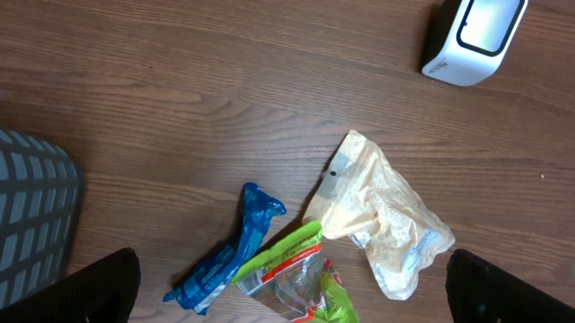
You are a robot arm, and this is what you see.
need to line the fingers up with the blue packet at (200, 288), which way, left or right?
left

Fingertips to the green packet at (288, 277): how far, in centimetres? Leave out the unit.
27

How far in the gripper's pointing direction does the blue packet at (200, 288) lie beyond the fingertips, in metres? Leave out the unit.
0.17

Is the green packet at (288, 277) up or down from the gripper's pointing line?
down

